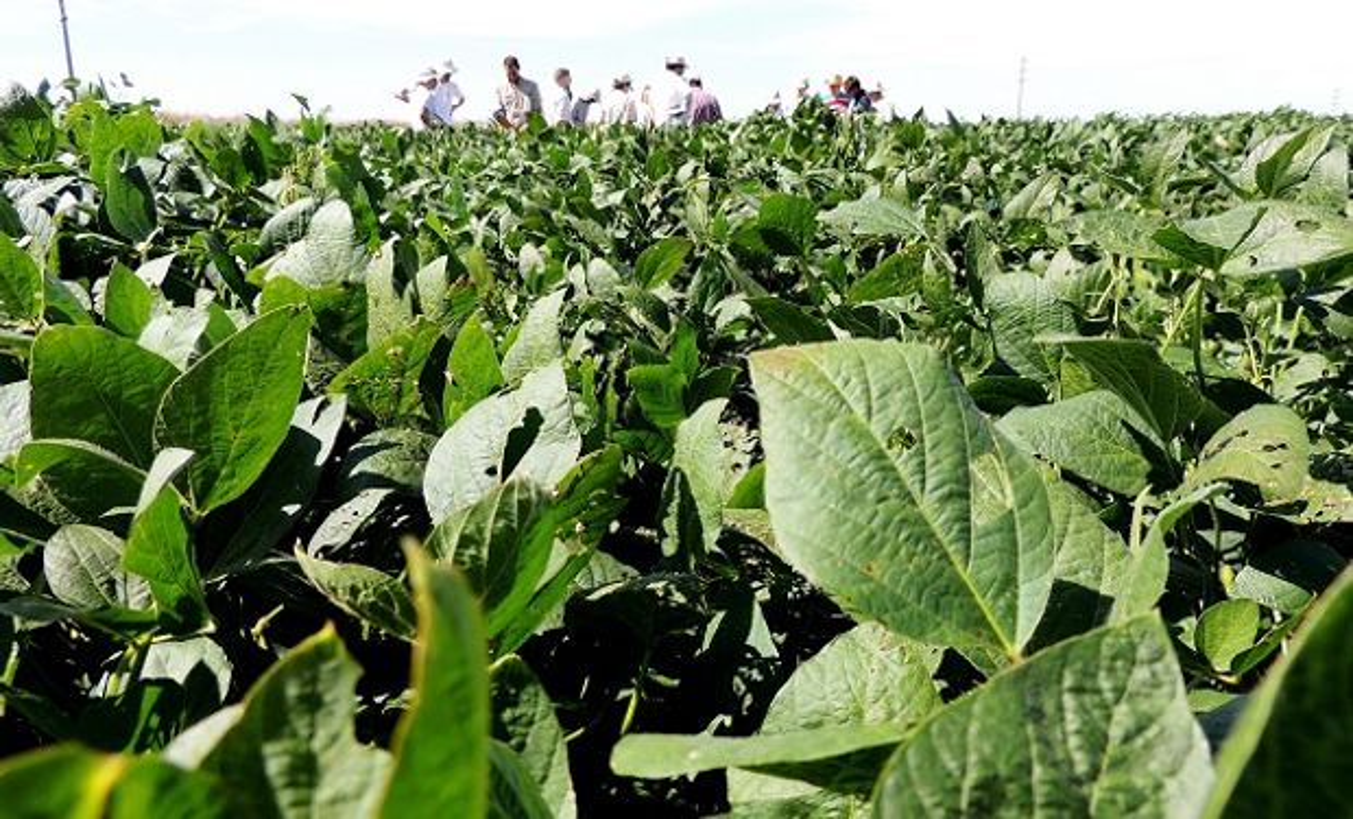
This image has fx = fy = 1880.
Query: How much length does the green leaf at (906, 490) have? Say it as you would aloud.
Result: Ten centimetres.
Query: Please work out how wide the green leaf at (906, 490) is. Say it as you would aloud.
Result: Six centimetres.
Query: What is the distance between the camera and the green leaf at (906, 490)? Say it as you would aloud.
Result: Fifty centimetres.
